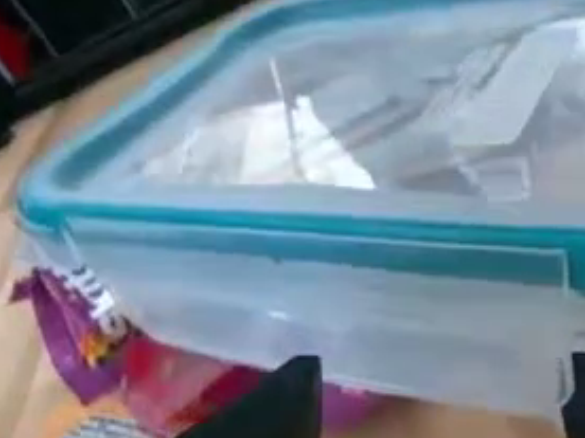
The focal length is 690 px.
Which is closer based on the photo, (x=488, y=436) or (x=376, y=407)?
(x=488, y=436)

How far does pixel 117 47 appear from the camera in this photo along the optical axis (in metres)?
0.62

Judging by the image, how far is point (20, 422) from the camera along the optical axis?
0.25 meters

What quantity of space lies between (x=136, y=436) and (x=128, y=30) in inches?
19.46

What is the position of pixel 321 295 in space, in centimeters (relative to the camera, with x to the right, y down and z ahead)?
(0.6, 1.4, 12.8)

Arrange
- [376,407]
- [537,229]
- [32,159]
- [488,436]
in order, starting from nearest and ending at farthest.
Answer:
[537,229], [488,436], [376,407], [32,159]

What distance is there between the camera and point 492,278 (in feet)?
0.35

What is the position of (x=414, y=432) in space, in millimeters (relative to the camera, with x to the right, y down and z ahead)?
(30, 52, 162)

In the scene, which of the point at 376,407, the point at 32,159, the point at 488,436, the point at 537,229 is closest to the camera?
the point at 537,229

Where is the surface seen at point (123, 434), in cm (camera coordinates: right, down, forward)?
(-4.9, 6.4, 20.6)

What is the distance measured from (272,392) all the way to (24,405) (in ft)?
0.66

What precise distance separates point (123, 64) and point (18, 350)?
37.8cm

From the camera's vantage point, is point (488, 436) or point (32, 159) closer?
point (488, 436)

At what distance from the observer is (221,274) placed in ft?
0.45

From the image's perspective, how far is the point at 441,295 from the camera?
115 millimetres

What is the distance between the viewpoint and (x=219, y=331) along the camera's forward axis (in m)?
0.15

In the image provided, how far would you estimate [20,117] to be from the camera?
64.5 centimetres

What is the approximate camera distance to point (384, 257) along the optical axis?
0.12 meters

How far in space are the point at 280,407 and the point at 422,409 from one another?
0.09m

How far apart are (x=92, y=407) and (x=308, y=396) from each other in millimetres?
156

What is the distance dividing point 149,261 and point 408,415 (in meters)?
0.07

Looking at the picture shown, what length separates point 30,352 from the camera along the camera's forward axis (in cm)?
29.4
